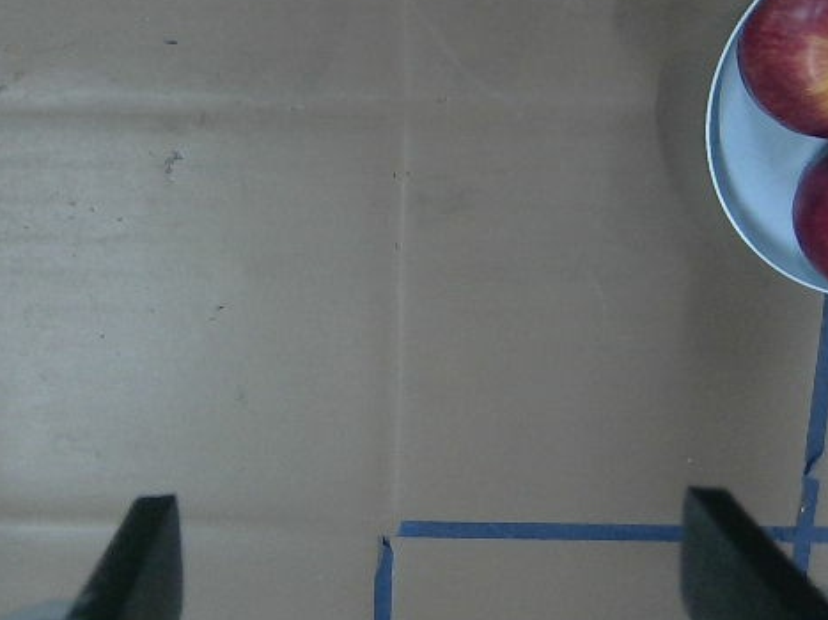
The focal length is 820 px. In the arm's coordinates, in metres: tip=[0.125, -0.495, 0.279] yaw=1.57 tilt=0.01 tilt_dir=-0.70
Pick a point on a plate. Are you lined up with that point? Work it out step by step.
Plate: at (757, 160)
Going straight down, the gripper lands at: (395, 269)
Error right in the image ≈ 0.180 m
Error up in the image ≈ 0.054 m
Image right, in the arm's axes = (cos(yaw), sin(yaw)) = (cos(1.57), sin(1.57)) = (0.001, 1.000)
Image up, in the arm's axes = (-sin(yaw), cos(yaw)) = (-1.000, 0.001)
Move = error right * image right + error up * image up = 0.180 * (0.001, 1.000) + 0.054 * (-1.000, 0.001) = (-0.054, 0.180) m
Goal = tip + move = (0.125, -0.495) + (-0.054, 0.180) = (0.071, -0.315) m
Length of the move = sqrt((-0.054)^2 + 0.180^2) = 0.188 m
Lined up (within 0.02 m)? 0.188 >= 0.02, so no
